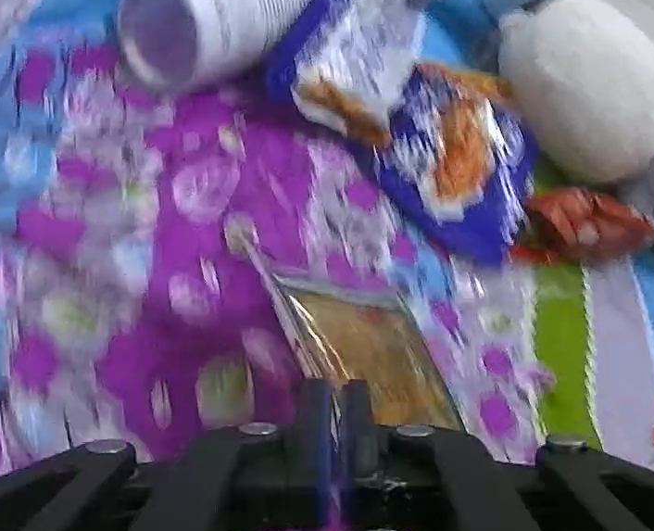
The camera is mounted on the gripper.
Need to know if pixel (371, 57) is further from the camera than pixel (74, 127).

Yes

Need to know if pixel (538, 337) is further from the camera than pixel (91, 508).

Yes

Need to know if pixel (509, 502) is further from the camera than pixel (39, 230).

No

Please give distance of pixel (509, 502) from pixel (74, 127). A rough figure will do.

Close to 9 inches.

